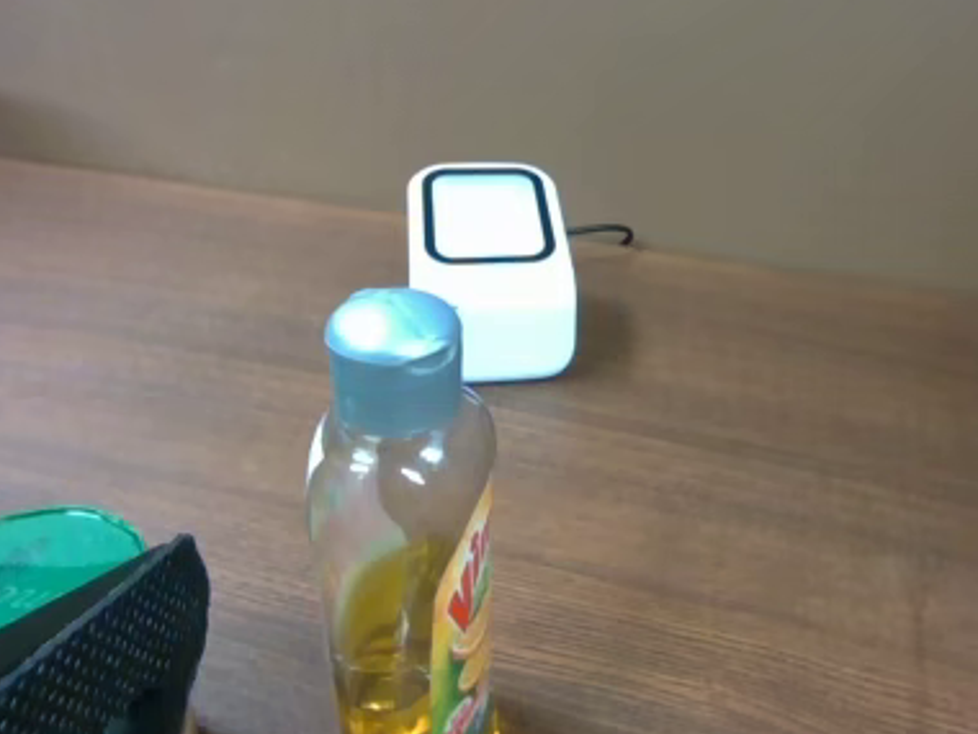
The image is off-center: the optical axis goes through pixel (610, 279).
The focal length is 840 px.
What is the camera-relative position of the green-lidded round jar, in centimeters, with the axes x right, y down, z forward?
(-15.7, 7.4, 22.4)
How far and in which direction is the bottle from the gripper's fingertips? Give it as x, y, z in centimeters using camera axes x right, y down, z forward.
(-4.9, 1.1, 10.2)
